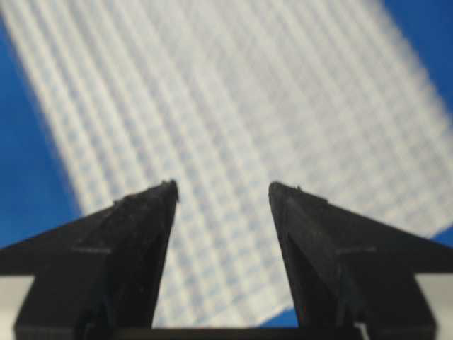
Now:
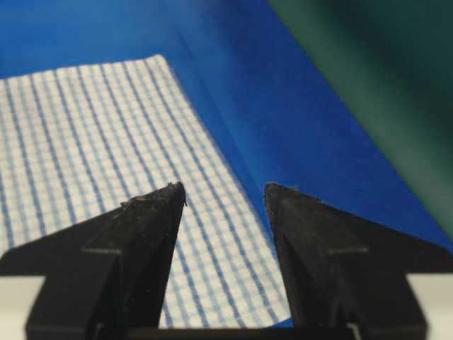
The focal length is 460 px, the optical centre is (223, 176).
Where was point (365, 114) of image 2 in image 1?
out of view
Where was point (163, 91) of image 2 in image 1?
out of view
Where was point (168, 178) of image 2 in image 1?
[310, 62]
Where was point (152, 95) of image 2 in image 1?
out of view
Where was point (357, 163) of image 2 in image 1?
out of view
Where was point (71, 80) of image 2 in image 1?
out of view
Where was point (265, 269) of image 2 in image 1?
[442, 169]
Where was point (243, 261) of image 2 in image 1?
[415, 162]
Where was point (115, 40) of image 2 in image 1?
out of view
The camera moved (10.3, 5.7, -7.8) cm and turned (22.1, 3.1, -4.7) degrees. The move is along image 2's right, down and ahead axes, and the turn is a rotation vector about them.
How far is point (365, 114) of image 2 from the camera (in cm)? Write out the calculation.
Same point in image 1: out of view, so can't triangulate
Estimated depth ~ 54.3 cm
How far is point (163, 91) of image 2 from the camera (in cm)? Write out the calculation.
Same point in image 1: out of view, so can't triangulate
Estimated depth ~ 53.5 cm
